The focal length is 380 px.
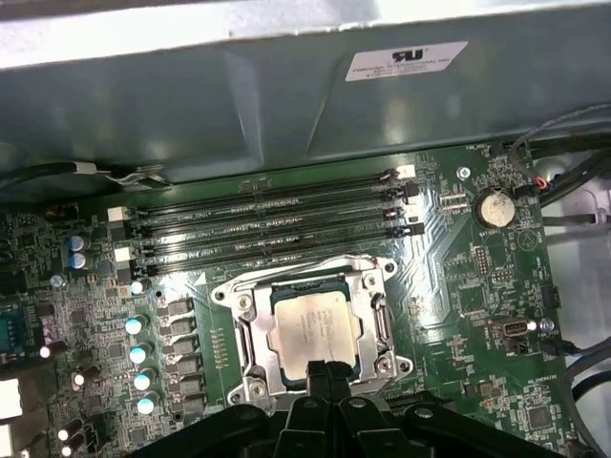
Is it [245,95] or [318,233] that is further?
[318,233]

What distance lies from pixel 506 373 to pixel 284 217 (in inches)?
6.13

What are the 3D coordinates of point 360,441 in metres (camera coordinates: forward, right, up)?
(0.092, 0.014, -0.051)

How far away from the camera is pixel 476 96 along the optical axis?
141mm

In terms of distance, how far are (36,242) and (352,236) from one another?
0.553 feet

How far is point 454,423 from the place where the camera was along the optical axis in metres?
0.103

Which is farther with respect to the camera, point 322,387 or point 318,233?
point 318,233

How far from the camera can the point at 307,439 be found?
91mm

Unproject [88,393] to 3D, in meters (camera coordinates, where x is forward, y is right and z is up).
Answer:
(0.197, -0.113, -0.085)

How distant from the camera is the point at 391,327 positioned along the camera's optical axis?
0.693 ft

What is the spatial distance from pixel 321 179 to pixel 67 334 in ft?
0.519

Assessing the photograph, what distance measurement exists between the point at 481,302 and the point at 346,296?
0.080 metres

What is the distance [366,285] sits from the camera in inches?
8.07

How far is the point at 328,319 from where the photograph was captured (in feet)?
0.659

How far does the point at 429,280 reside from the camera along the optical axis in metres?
0.214

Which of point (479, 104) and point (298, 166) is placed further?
point (298, 166)

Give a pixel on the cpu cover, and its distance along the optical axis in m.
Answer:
(382, 303), 0.205 m

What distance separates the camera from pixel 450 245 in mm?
216
